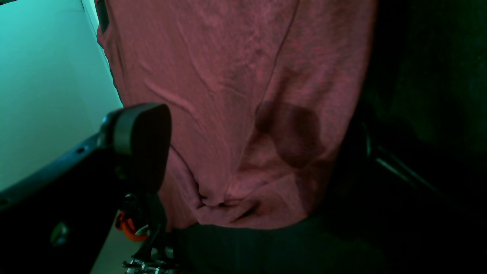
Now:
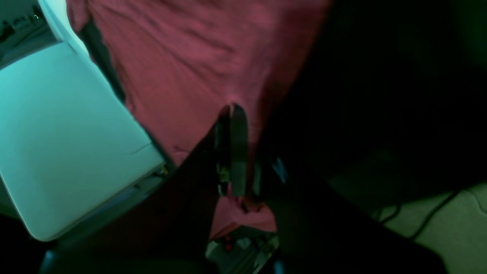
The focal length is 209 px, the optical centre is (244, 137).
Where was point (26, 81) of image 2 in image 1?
[8, 19]
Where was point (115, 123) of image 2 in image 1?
[96, 100]
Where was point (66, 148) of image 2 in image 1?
[27, 111]
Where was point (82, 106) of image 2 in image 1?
[64, 69]
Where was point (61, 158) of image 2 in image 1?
[17, 120]
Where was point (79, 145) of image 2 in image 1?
[44, 112]
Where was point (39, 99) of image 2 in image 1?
[16, 45]
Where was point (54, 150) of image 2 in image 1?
[12, 108]
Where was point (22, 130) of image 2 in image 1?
out of view
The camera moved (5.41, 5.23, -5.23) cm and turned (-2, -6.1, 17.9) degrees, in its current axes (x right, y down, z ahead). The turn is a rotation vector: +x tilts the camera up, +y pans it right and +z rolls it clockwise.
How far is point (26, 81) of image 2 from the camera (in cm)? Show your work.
Match in image 1: (8, 19)
Lens distortion: too large to triangulate
Depth by eye ≈ 81.6 cm
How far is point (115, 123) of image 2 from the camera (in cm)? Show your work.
Match in image 1: (96, 100)
Lens distortion: small
Corrected for the turn = (96, 100) rotated by (2, 6.1, -17.9) degrees = (122, 136)
Shift in y = 136 - 123 = 13 px
Pixels from centre = 136 - 137 = -1 px
Depth = (focal length × move down - pixels from centre × move ahead) / shift = (209 × 5.23 - (-1) × (-5.23)) / 13 = (1093.07 - 5.23) / 13 = 1087.84 / 13 = 83.7 cm
